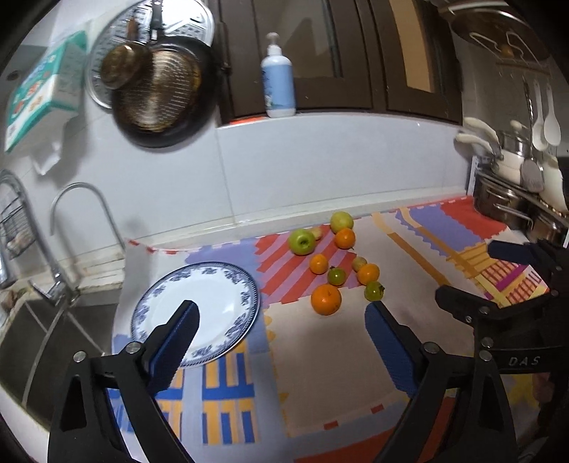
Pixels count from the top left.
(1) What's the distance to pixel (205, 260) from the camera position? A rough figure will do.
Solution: 424 mm
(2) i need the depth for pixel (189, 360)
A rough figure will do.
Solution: 222 mm
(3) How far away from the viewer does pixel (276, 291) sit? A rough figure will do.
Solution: 335 mm
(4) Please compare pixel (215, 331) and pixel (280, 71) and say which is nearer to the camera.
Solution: Pixel (215, 331)
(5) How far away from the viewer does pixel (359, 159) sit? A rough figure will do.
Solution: 432 mm
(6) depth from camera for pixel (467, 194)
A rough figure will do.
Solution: 505 mm
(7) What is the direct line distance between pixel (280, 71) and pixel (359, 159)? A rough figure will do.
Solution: 249 mm
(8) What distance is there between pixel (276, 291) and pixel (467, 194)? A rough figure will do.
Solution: 667 mm
